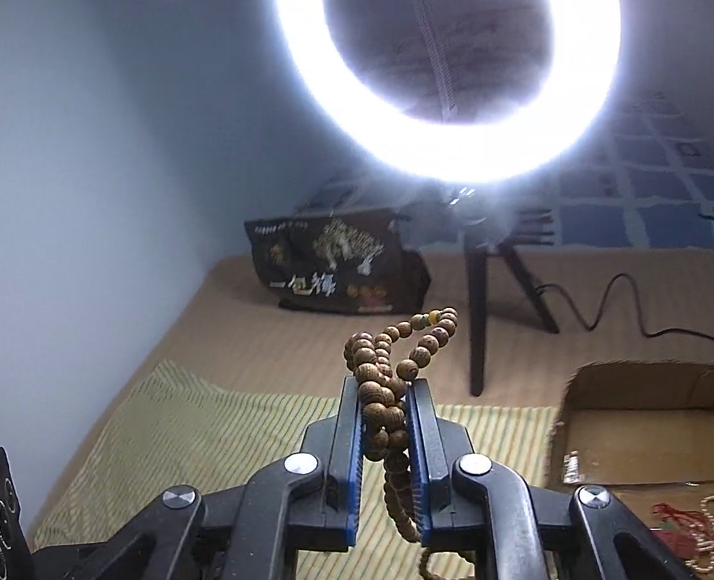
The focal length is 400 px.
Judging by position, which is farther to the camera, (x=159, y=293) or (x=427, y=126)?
(x=159, y=293)

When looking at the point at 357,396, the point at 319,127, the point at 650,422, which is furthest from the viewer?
the point at 319,127

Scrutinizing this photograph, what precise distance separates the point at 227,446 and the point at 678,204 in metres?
0.777

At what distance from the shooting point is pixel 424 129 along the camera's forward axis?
0.937ft

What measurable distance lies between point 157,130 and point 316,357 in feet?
1.644

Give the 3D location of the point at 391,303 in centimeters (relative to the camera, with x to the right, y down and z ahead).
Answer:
(4.3, 1.7, 49.8)

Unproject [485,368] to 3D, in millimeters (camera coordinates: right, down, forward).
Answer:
(138, 85, 404)

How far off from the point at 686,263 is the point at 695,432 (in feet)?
0.856

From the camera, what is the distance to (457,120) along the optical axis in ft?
0.869

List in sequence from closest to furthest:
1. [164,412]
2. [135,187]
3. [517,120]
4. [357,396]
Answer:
[357,396]
[517,120]
[164,412]
[135,187]

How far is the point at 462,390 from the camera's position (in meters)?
0.392

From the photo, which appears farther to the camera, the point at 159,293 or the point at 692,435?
the point at 159,293

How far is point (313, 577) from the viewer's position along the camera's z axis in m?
0.276

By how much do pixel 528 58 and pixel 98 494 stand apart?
2.172 feet

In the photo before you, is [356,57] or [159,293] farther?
[159,293]

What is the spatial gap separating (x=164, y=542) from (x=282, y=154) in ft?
3.079

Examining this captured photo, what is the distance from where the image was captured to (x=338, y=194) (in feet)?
3.113

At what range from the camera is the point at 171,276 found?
67.6 centimetres

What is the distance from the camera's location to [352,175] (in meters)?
1.010

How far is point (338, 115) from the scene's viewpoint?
307 mm

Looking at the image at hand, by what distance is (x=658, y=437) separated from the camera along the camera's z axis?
25.3cm

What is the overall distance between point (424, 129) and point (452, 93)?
40 mm

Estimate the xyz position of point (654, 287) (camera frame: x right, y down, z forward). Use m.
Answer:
(0.364, -0.002, 0.385)
